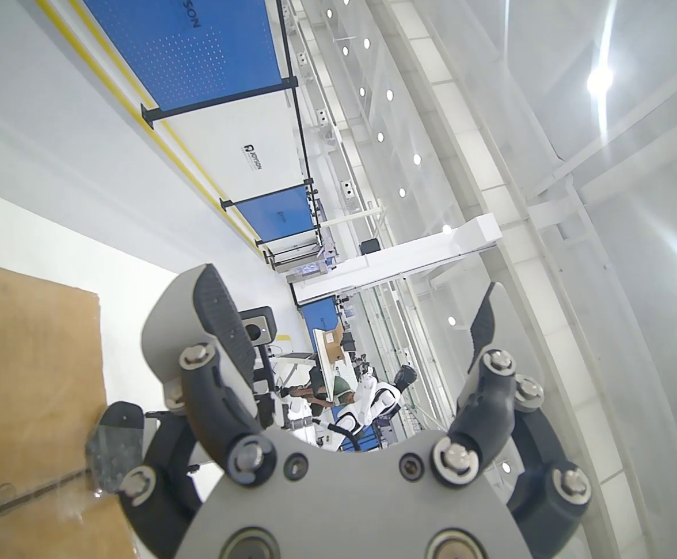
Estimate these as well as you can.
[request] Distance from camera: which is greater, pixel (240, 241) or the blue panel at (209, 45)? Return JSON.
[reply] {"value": "pixel (240, 241)"}
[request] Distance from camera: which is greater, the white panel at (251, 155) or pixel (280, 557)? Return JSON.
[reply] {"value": "white panel at (251, 155)"}
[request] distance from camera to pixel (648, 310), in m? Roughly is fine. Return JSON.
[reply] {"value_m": 3.46}
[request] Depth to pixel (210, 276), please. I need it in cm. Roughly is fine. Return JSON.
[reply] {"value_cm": 10}
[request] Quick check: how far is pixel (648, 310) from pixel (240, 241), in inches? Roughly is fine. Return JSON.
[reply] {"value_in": 234}
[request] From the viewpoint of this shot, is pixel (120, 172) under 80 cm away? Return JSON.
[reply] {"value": false}
